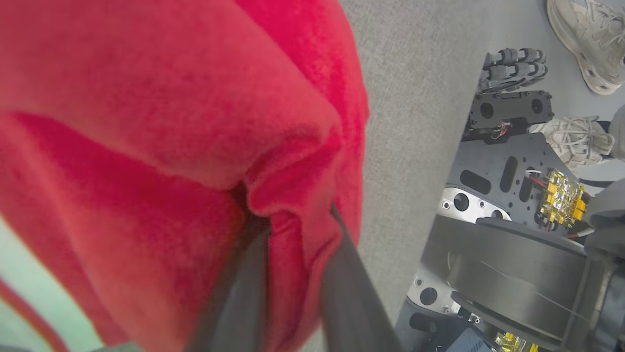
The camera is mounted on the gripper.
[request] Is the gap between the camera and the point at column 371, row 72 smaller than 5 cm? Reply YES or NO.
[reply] NO
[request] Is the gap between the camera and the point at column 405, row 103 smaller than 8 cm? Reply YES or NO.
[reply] NO
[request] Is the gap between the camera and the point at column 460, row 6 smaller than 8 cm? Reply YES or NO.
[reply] NO
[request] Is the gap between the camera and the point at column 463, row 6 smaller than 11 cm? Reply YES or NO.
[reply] NO
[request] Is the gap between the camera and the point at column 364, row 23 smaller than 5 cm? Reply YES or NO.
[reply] NO
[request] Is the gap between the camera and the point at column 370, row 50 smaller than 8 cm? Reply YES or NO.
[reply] NO
